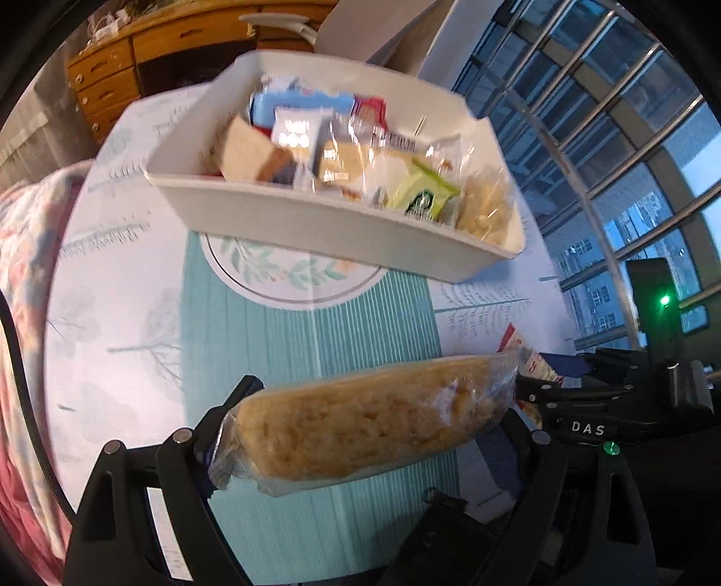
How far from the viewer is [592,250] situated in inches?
14.23

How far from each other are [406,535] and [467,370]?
0.215 meters

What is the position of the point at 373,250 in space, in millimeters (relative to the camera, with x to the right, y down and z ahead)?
(12, -46, 229)

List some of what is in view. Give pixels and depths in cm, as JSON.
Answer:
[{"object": "white bin", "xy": [316, 226], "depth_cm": 20.1}]

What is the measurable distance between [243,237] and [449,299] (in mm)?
206

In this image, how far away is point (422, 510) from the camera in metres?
0.197

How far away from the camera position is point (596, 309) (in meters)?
0.369

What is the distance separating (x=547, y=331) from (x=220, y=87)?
1.545ft

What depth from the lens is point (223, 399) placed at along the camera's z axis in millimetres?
192

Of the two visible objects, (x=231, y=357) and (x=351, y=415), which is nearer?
(x=351, y=415)

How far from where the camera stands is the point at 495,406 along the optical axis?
8.1 cm

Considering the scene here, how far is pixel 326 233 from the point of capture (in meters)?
0.210

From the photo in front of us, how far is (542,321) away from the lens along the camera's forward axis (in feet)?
0.975

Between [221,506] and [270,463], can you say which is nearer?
[270,463]

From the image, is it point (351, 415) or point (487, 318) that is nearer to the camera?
point (351, 415)

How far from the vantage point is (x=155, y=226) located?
21.7cm

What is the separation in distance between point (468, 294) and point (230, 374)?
24.0 cm

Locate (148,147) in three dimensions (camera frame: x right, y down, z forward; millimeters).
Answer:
(-278, -209, 241)
